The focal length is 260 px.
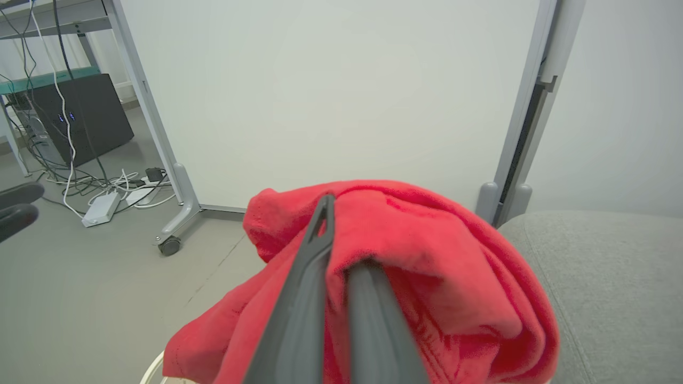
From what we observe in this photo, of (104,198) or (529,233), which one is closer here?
(529,233)

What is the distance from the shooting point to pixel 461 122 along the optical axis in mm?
602

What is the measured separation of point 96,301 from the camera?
684mm

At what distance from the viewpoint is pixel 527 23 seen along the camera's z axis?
47.9 cm

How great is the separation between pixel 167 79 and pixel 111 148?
1465mm

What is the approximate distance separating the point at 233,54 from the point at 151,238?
0.700 m

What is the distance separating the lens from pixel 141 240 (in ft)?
2.921

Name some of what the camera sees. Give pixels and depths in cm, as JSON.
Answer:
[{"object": "black box", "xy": [88, 119], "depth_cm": 152.7}]

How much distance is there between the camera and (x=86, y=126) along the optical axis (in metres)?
1.502

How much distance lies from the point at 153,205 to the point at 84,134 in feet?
3.003

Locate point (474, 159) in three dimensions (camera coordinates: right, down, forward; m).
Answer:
(0.334, -0.075, 0.640)

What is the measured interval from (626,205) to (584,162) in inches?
6.85

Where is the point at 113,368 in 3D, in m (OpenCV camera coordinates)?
(-0.493, 0.391, 0.534)

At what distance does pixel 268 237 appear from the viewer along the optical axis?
0.133 meters

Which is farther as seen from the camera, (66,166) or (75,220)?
(66,166)

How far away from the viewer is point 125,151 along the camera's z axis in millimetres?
1685

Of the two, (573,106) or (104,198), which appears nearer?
(573,106)

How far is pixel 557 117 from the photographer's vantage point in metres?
0.549
